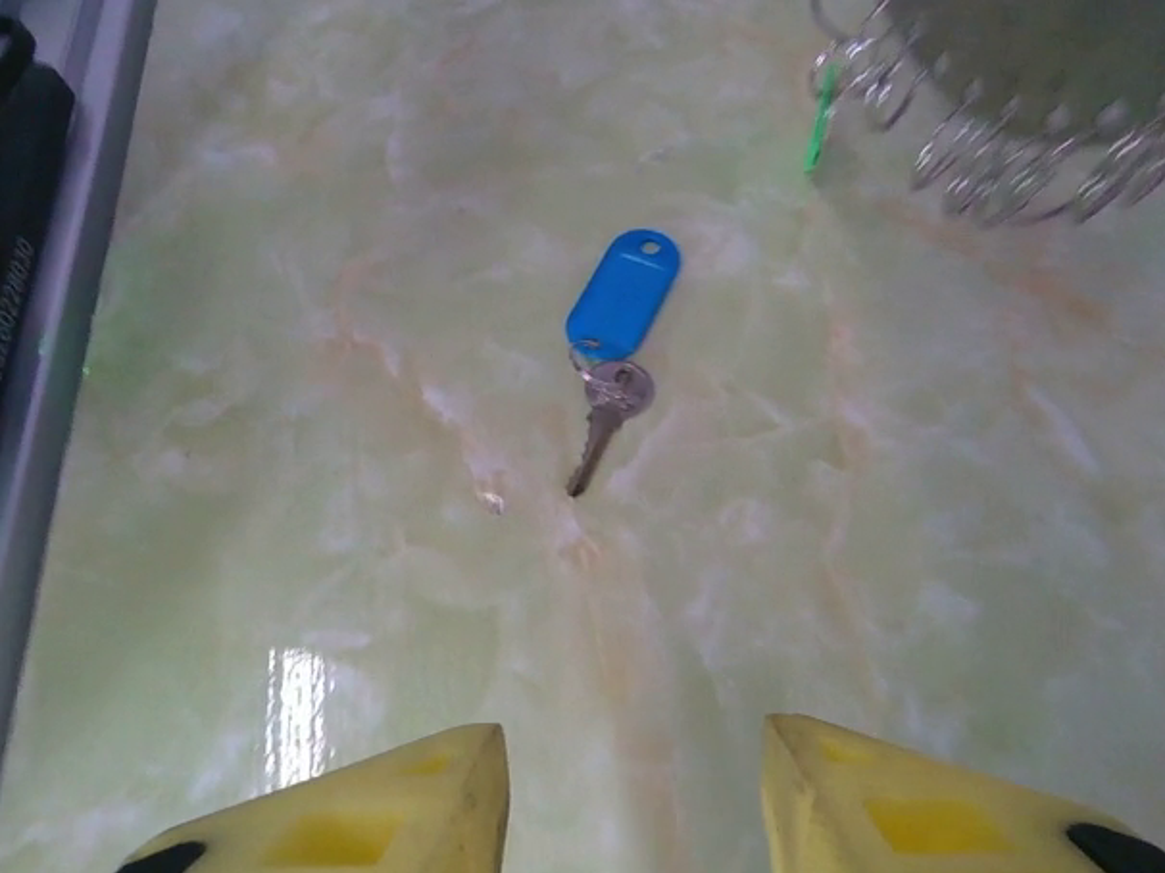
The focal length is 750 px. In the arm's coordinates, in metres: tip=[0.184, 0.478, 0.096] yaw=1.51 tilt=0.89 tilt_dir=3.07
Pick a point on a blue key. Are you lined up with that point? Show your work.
Blue key: at (612, 316)
Where the gripper would land if lowered straight down: (630, 790)
Offset right in the image ~ -0.003 m
Offset up in the image ~ 0.123 m
Image right, in the arm's axes = (cos(yaw), sin(yaw)) = (cos(1.51), sin(1.51)) = (0.061, 0.998)
Image up, in the arm's axes = (-sin(yaw), cos(yaw)) = (-0.998, 0.061)
Move = offset right * image right + offset up * image up = -0.003 * (0.061, 0.998) + 0.123 * (-0.998, 0.061) = (-0.123, 0.005) m
Goal = tip + move = (0.184, 0.478) + (-0.123, 0.005) = (0.061, 0.483) m
Length of the move = sqrt((-0.123)**2 + 0.005**2) = 0.123 m
Lined up (within 0.02 m)? 0.123 >= 0.02, so no
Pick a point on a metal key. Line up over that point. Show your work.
Metal key: at (618, 385)
Where the gripper would land if lowered straight down: (630, 790)
Offset right in the image ~ -0.002 m
Offset up in the image ~ 0.102 m
Image right, in the arm's axes = (cos(yaw), sin(yaw)) = (cos(1.51), sin(1.51)) = (0.061, 0.998)
Image up, in the arm's axes = (-sin(yaw), cos(yaw)) = (-0.998, 0.061)
Move = offset right * image right + offset up * image up = -0.002 * (0.061, 0.998) + 0.102 * (-0.998, 0.061) = (-0.102, 0.004) m
Goal = tip + move = (0.184, 0.478) + (-0.102, 0.004) = (0.082, 0.482) m
Length of the move = sqrt((-0.102)**2 + 0.004**2) = 0.102 m
Lined up before moving (within 0.02 m)? 0.102 >= 0.02, so no
